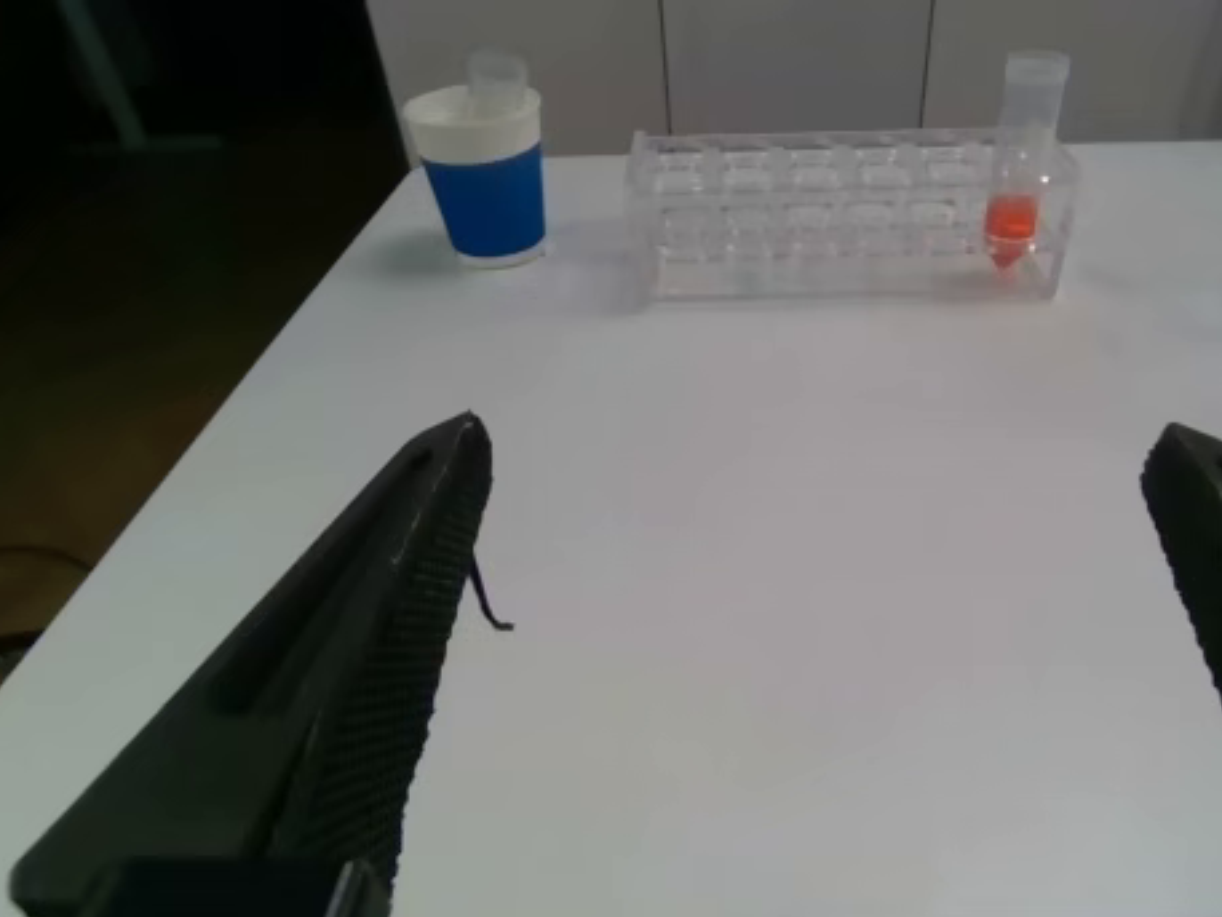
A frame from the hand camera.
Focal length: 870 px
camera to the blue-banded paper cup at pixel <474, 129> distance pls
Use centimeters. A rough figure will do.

48

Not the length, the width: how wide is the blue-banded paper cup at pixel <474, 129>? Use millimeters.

67

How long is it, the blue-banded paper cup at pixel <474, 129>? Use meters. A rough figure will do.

0.11

